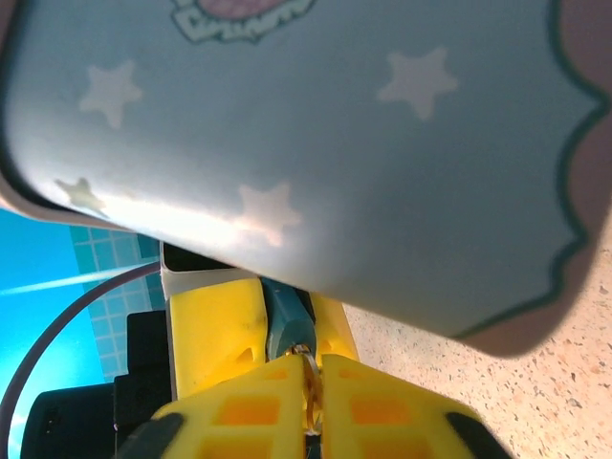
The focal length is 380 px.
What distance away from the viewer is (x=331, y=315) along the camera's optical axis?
11.7 cm

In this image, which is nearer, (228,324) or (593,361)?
(228,324)

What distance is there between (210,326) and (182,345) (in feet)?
0.037

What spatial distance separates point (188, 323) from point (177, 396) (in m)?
0.022

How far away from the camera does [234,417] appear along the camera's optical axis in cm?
7.0

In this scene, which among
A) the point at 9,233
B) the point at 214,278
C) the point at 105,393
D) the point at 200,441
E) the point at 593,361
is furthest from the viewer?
the point at 9,233

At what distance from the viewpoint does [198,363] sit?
10.5cm

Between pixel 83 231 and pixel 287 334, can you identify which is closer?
pixel 287 334

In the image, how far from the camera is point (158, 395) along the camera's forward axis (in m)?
0.152

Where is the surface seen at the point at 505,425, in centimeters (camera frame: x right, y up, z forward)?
(10.8, -10.5, 20.3)

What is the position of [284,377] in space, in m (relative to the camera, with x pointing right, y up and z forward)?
(-0.005, -0.030, 0.077)

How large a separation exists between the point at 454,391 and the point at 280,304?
20.3 cm

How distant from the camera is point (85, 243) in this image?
2.214 ft

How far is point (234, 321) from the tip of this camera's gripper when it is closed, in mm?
26

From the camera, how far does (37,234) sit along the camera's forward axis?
0.653 m

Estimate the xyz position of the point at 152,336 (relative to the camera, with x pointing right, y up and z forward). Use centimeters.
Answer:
(-6.7, -4.4, 16.1)

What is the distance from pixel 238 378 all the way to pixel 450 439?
42 millimetres

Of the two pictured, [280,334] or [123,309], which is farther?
[123,309]

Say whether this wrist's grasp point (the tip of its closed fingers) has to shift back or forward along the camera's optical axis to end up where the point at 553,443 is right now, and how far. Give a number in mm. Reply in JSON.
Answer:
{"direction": "forward", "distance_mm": 78}

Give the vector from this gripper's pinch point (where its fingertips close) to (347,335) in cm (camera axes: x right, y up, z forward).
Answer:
(1.1, 0.2, 2.6)

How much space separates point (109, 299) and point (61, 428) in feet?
1.837

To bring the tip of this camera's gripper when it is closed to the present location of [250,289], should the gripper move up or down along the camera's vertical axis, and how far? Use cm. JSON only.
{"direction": "up", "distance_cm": 1.9}

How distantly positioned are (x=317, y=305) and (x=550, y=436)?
0.471 ft

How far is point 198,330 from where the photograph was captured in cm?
10.8

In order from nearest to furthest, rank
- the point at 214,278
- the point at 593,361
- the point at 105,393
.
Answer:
the point at 593,361 < the point at 214,278 < the point at 105,393

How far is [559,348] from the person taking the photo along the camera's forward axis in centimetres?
16.0

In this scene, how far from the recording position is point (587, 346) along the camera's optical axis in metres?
0.147
